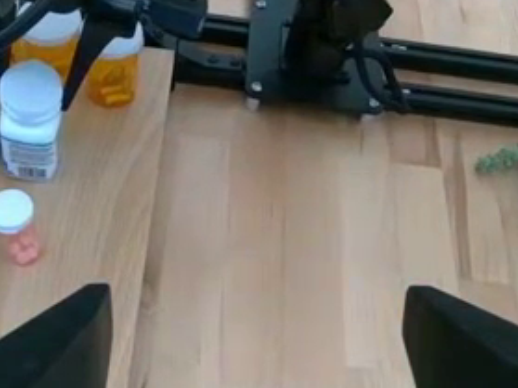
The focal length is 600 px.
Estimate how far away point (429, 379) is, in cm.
9.3
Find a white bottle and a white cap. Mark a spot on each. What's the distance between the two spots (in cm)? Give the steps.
White bottle: pixel (28, 82), depth: about 37.2 cm
White cap: pixel (12, 206), depth: about 35.7 cm
Difference across the image: about 7.7 cm
Depth difference = 37.2 - 35.7 = 1.5 cm
Distance = sqrt(difference across the image^2 + depth difference^2) = sqrt(7.7^2 + 1.5^2) = 7.8 cm
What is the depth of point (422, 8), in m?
0.634
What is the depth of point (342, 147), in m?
0.537
